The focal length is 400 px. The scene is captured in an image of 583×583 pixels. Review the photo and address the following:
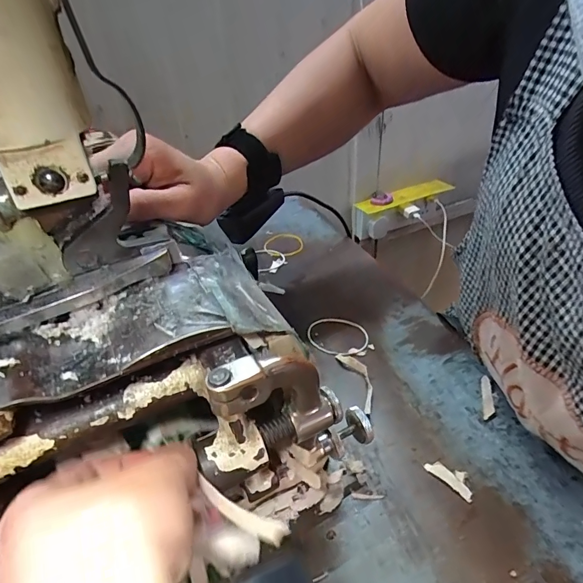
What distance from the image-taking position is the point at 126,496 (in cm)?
13.2

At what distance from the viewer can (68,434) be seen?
7.05 inches

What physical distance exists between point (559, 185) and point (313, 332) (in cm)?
24.3

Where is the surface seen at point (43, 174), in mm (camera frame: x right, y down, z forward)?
(-103, -48, 165)

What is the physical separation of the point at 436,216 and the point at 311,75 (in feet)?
2.79

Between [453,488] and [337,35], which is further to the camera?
[337,35]

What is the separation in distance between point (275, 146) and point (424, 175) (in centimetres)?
78.4

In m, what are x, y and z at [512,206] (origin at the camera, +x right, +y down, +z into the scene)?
(0.121, -0.046, 0.219)

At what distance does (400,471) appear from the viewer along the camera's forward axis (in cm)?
27.0

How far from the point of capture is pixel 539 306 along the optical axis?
0.678 ft

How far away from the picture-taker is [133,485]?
0.459 ft

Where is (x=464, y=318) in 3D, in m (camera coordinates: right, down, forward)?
(0.136, 0.021, 0.316)

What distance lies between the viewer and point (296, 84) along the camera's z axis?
354 mm

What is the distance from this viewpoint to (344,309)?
0.41 m

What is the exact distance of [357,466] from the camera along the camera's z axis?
271 mm

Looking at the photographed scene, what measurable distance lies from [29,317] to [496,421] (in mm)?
307

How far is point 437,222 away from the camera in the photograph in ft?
3.67

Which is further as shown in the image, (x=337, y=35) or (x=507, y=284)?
(x=337, y=35)

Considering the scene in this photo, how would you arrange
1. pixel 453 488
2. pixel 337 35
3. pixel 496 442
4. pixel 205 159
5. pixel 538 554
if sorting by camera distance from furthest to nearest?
pixel 337 35, pixel 205 159, pixel 496 442, pixel 453 488, pixel 538 554

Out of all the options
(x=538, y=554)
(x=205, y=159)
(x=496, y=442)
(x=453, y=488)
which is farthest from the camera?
(x=205, y=159)

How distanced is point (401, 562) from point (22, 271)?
246mm

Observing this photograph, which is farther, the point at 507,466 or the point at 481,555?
the point at 507,466

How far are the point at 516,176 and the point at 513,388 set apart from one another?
13.0cm
